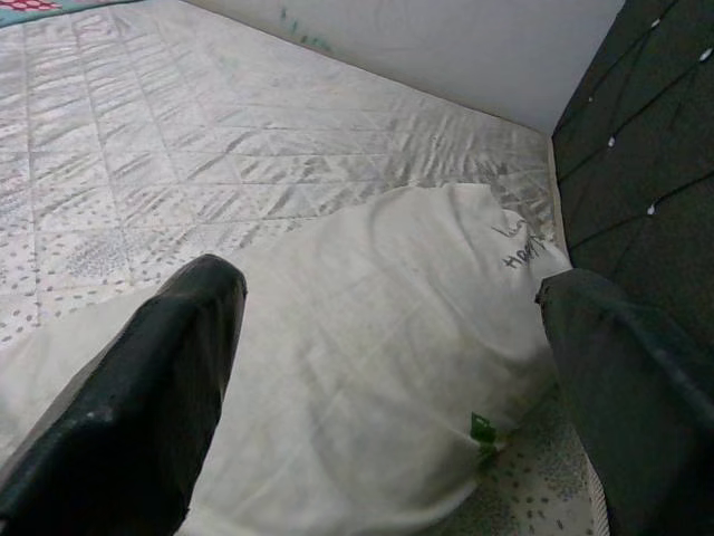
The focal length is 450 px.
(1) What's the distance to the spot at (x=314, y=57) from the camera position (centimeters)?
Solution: 124.4 cm
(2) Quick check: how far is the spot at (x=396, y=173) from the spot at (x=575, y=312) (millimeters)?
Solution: 823 mm
